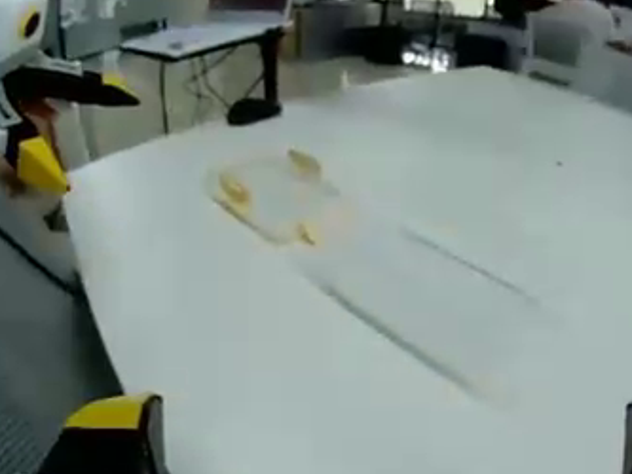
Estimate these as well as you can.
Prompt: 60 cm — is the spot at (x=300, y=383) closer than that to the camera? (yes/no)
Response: Yes.

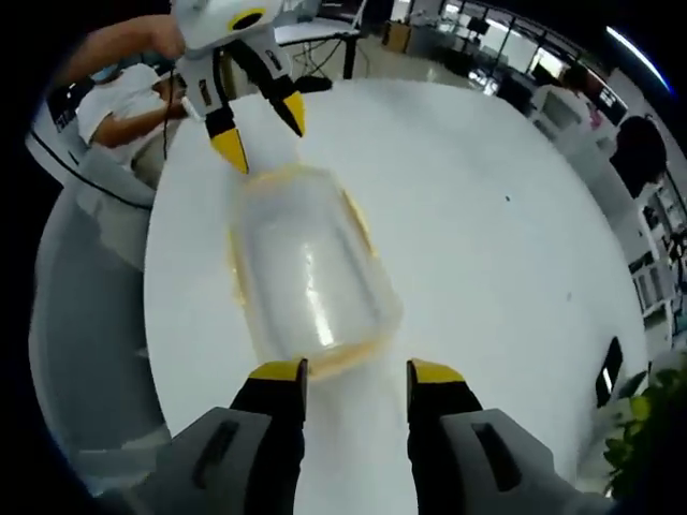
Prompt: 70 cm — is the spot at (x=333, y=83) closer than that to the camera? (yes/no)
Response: Yes.

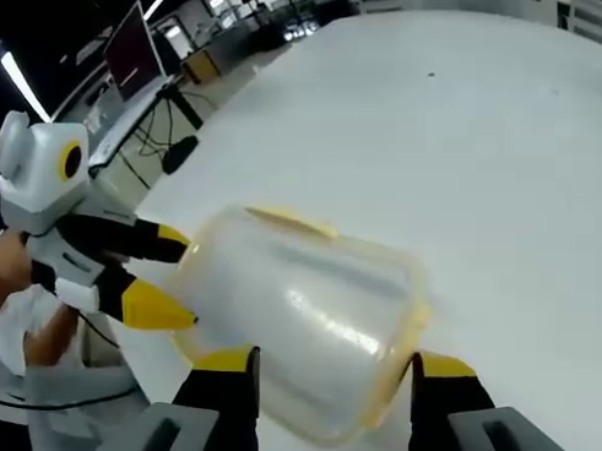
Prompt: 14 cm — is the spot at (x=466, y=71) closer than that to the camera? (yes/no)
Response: No.

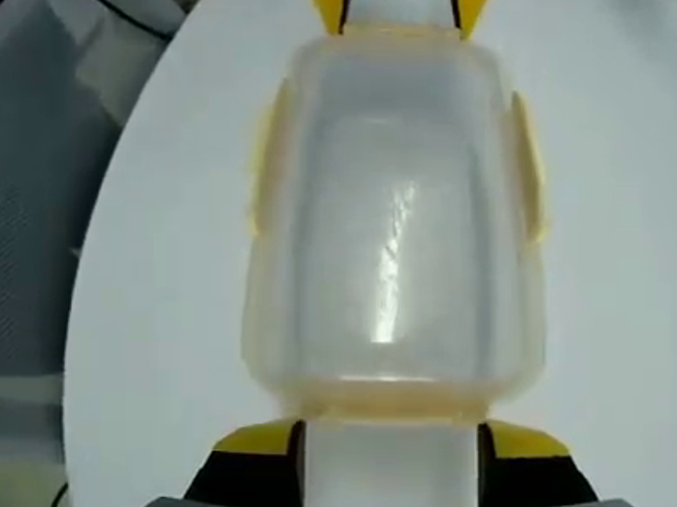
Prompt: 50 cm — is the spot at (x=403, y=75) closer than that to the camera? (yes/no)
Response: Yes.

